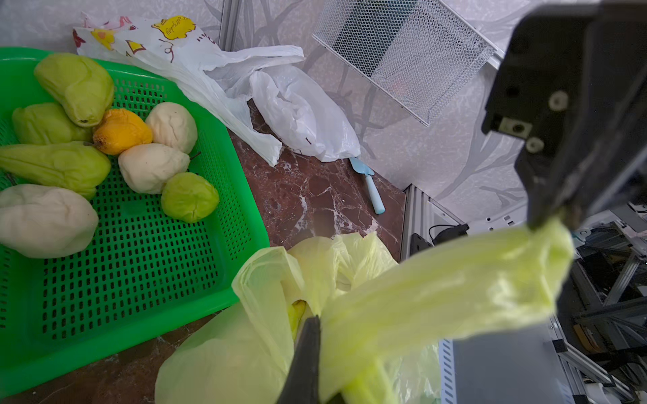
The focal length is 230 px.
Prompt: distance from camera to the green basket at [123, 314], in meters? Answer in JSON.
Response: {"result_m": 0.267}

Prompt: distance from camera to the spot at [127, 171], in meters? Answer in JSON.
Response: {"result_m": 0.303}

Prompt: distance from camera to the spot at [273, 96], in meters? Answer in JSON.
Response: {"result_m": 0.545}

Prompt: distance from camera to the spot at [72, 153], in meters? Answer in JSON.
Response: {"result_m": 0.270}

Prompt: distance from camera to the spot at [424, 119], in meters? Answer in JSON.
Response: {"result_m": 0.554}

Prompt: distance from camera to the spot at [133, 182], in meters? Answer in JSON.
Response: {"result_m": 0.306}

